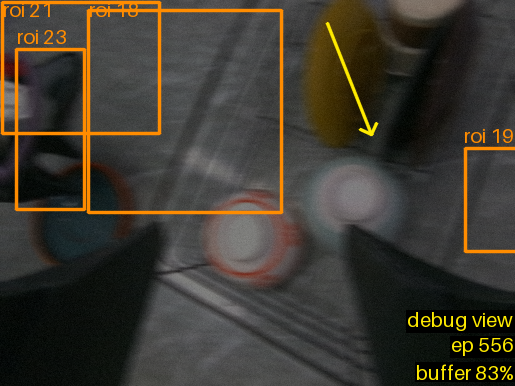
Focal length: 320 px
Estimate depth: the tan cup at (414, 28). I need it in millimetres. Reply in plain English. 301mm from the camera.
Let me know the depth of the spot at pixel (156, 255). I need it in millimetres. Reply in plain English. Somewhere near 140mm.
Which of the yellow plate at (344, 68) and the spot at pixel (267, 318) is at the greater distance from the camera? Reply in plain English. Probably the spot at pixel (267, 318).
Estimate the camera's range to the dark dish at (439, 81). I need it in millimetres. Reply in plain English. Approximately 228mm.
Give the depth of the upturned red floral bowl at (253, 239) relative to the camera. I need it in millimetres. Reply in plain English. About 304mm.
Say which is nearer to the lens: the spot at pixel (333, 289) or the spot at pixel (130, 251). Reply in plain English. The spot at pixel (130, 251) is closer.
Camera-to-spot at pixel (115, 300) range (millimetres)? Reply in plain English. 103mm or so.
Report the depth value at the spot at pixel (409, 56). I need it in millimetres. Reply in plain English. 334mm from the camera.
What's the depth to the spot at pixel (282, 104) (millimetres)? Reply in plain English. 419mm or so.
